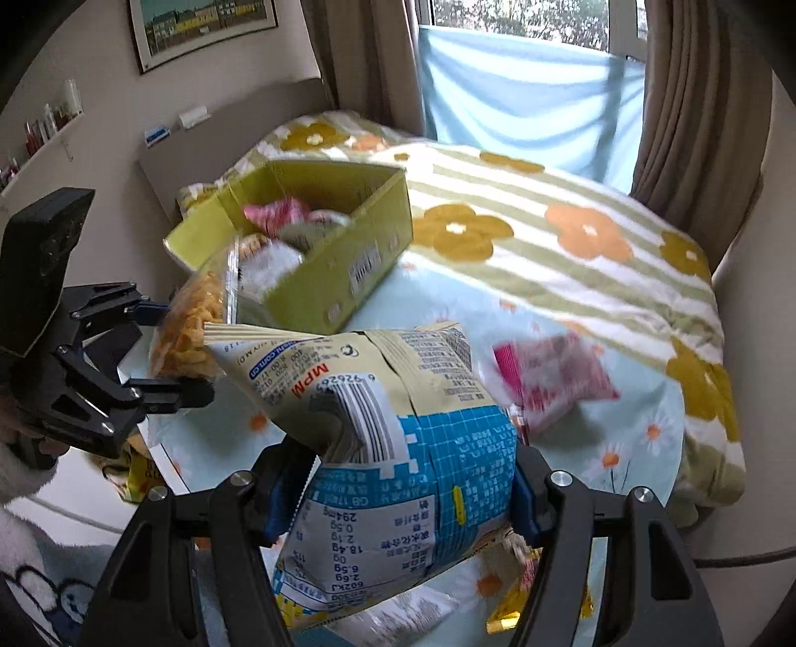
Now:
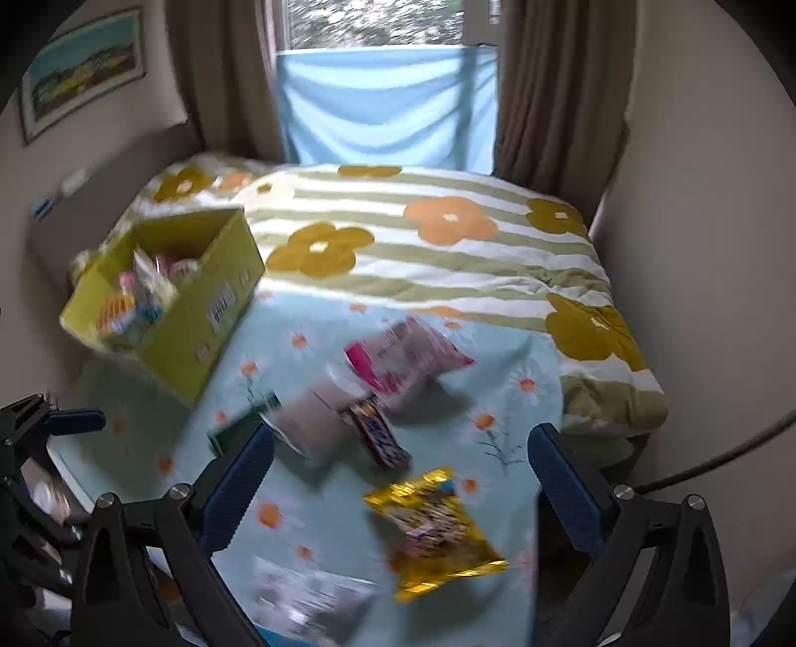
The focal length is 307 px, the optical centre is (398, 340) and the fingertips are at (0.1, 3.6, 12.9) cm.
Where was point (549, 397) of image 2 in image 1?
[670, 450]
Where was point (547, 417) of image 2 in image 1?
[665, 472]
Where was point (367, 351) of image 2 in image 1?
[518, 357]
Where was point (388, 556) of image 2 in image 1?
[480, 577]
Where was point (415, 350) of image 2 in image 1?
[572, 370]
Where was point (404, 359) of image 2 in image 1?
[558, 376]
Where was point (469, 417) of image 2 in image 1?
[598, 452]
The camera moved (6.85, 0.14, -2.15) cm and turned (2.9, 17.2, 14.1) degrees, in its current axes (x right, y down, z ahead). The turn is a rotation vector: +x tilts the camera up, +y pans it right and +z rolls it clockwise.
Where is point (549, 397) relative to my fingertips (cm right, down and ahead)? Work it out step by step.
In image 1: (670, 450)
Lens distortion: too large to triangulate
Depth ≈ 31.3 cm
Right of the camera ≈ 17.1 cm
Down from the camera ≈ 6.5 cm
From the fingertips = (right, down, depth) − fingertips = (17.1, 6.5, 31.3) − (0.1, 3.6, 12.9) = (17.0, 2.9, 18.4) cm
Between the fingers? no
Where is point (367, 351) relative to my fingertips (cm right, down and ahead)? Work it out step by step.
In image 1: (518, 357)
Lens distortion: too large to triangulate
Depth ≈ 34.5 cm
Right of the camera = (x − centre x) × depth / focal length = (367 − 398) × 34.5 / 307 = -3.5 cm
Down from the camera = (y − centre y) × depth / focal length = (351 − 340) × 34.5 / 307 = 1.2 cm
From the fingertips = (right, down, depth) − fingertips = (-3.5, 1.2, 34.5) − (0.1, 3.6, 12.9) = (-3.6, -2.4, 21.6) cm
Between the fingers? no
